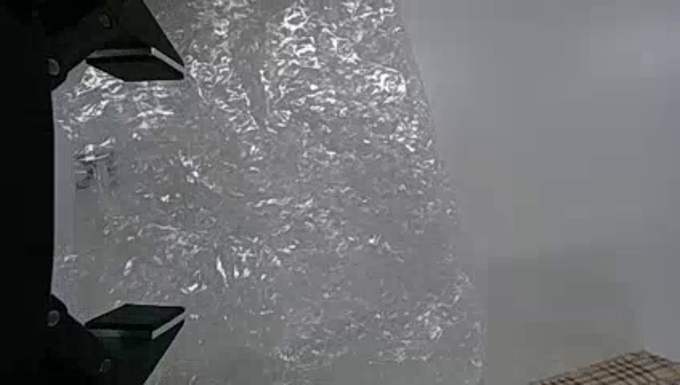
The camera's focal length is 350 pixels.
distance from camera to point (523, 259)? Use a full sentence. Point (523, 259) is at a depth of 237 mm.
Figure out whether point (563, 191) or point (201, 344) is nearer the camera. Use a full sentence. Comparing point (201, 344) with point (563, 191), the nearer to the camera is point (201, 344).
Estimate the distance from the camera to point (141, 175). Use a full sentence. The picture puts point (141, 175) at a depth of 198 mm.
